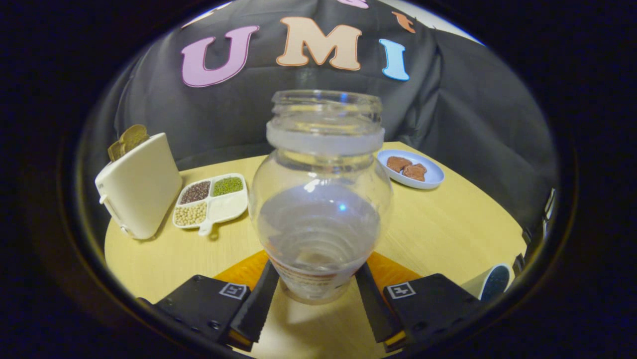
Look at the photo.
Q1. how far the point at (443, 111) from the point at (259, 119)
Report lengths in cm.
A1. roughly 100.0 centimeters

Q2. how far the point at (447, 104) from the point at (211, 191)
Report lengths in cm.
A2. roughly 118.5 centimeters

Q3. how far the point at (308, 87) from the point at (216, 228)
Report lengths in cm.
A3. roughly 57.6 centimeters

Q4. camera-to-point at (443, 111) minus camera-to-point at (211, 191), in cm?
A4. 41.0 centimeters farther.

